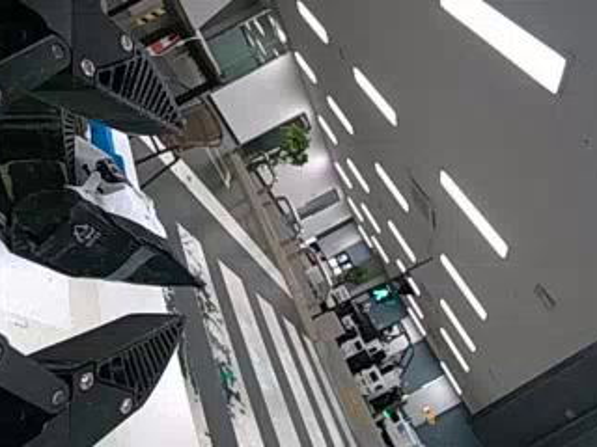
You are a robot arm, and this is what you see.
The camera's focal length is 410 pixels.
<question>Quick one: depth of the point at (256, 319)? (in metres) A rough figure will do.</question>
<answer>4.2</answer>
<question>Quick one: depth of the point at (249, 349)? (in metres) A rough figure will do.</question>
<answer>3.4</answer>
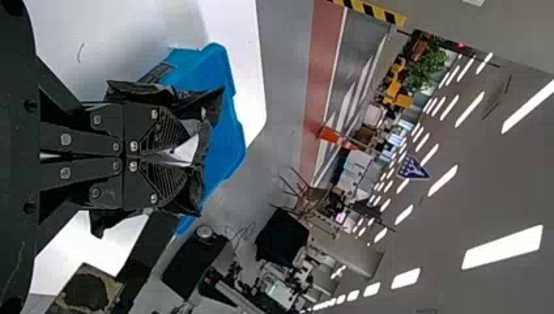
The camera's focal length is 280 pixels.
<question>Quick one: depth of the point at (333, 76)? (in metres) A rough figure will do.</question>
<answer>4.1</answer>
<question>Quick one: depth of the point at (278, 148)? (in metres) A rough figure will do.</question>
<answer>3.5</answer>
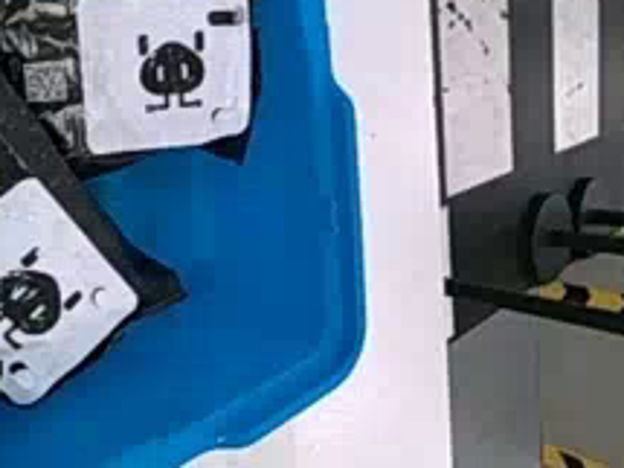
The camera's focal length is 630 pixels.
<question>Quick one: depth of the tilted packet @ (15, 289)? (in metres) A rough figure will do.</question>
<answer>0.2</answer>
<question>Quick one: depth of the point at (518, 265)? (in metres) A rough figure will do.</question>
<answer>2.3</answer>
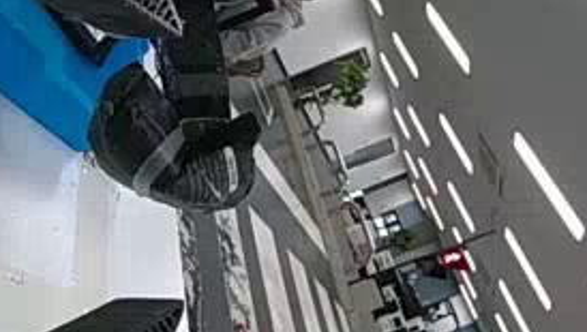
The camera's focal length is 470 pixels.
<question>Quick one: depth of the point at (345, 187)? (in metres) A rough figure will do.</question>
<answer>8.2</answer>
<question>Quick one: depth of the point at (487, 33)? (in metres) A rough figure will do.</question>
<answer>4.5</answer>
